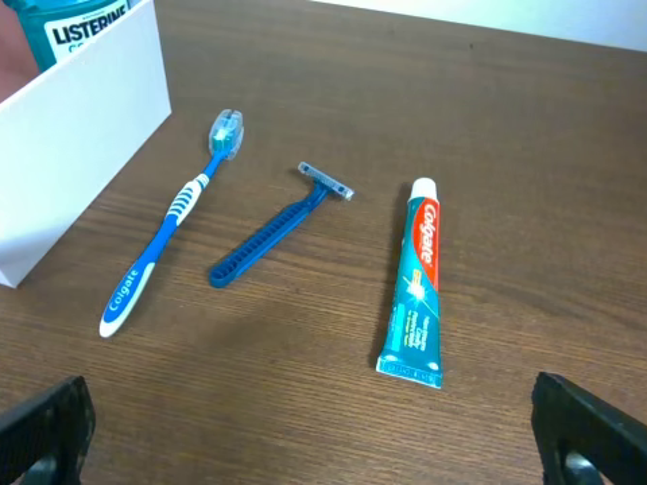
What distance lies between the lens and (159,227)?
28.2 centimetres

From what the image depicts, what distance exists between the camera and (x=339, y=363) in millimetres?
236

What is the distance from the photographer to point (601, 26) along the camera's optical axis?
0.547 meters

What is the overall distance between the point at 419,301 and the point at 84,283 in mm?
195

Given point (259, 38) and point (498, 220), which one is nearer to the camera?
point (498, 220)

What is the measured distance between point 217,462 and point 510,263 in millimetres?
218

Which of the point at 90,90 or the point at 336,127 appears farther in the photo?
the point at 336,127

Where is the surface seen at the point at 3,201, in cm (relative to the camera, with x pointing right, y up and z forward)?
(-16.4, 2.1, 21.4)

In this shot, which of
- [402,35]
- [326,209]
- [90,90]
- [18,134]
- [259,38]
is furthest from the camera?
[402,35]

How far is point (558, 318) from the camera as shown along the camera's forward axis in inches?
10.73

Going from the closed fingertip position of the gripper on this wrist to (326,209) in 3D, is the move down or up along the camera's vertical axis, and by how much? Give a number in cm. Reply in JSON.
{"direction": "up", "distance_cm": 5.8}

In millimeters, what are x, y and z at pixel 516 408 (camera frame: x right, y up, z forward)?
(100, -87, 231)

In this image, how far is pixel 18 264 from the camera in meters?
0.237

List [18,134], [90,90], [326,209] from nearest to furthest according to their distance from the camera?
[18,134]
[90,90]
[326,209]

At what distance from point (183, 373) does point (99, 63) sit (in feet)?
0.622

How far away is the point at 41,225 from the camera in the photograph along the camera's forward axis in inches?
9.71

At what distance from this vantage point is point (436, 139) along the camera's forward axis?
1.251 ft

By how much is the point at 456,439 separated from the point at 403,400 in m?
0.030

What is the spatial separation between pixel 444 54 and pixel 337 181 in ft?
0.850

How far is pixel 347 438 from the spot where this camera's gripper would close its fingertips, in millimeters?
132

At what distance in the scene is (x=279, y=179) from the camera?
32.5 centimetres

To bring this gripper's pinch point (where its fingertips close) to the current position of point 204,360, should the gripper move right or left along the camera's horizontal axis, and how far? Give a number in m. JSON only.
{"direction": "left", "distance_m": 0.058}

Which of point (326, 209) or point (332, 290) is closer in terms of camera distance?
point (332, 290)

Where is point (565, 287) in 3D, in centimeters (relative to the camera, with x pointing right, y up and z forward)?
(15.6, -2.9, 28.9)

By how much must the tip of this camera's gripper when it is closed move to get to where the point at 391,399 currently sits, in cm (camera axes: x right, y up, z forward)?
(4.0, -4.6, 13.2)

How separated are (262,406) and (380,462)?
2.45 inches

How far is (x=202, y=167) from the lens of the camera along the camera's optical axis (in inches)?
12.78
